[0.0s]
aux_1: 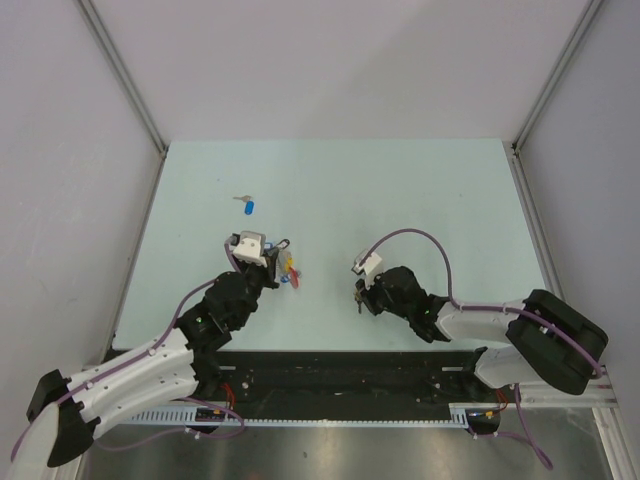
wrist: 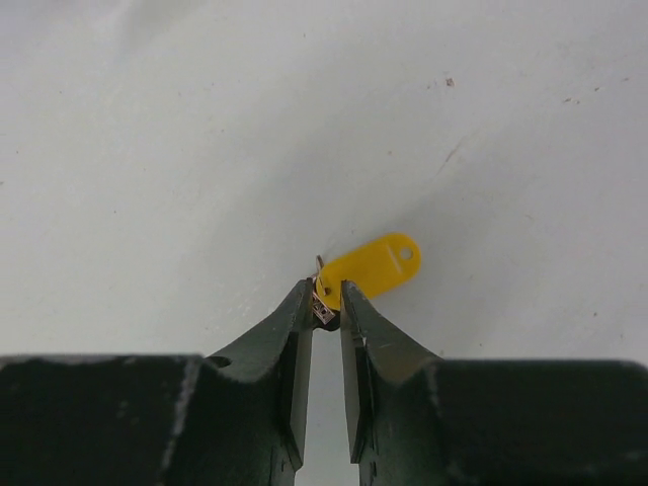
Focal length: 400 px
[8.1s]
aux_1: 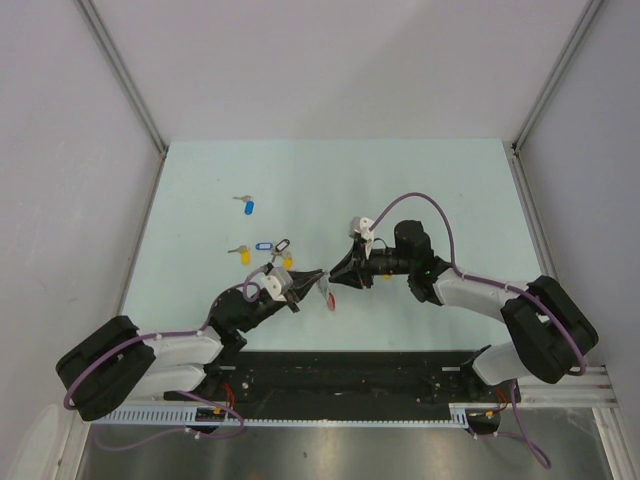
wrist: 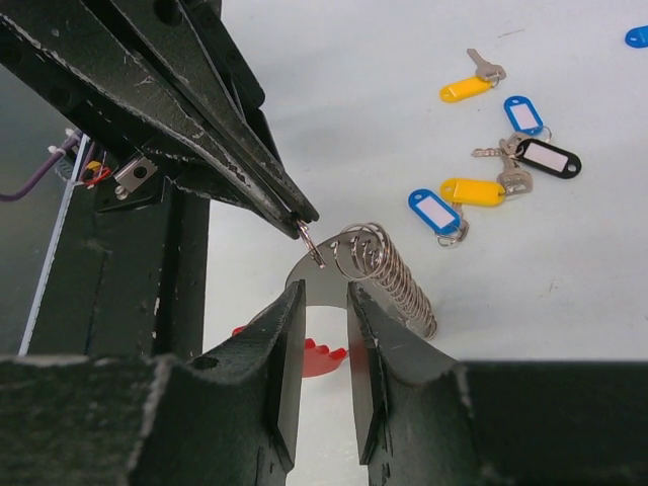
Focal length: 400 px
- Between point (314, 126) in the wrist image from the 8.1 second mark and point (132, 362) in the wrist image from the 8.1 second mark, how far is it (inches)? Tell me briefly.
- 14.7 inches or so.
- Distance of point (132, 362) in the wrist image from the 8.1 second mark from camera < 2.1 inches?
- Yes.
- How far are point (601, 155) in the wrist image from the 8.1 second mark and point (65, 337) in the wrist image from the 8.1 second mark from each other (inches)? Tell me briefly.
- Approximately 18.0 inches.
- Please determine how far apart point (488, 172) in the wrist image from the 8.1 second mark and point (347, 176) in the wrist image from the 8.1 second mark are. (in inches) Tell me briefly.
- Around 4.6 inches, point to point.
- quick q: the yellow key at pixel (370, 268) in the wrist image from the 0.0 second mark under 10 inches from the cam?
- Yes.
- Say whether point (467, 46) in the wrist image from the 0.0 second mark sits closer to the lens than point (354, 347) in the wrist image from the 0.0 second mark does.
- No.
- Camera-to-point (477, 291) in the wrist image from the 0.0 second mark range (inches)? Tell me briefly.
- Around 7.0 inches.
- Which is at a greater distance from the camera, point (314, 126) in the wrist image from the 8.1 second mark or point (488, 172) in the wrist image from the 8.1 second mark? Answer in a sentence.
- Point (314, 126) in the wrist image from the 8.1 second mark is further.
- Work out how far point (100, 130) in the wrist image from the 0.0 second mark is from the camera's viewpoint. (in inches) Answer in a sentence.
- I'd say 7.3 inches.
